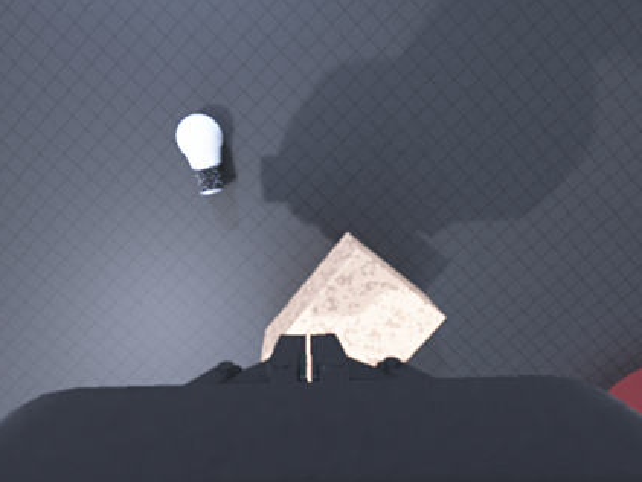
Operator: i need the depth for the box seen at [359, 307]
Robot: approx. 158mm
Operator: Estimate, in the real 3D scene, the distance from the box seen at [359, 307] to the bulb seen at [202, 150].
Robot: approx. 94mm
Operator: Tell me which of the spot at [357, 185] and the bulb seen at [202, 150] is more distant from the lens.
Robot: the spot at [357, 185]
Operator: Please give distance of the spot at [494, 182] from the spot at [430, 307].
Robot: approx. 72mm
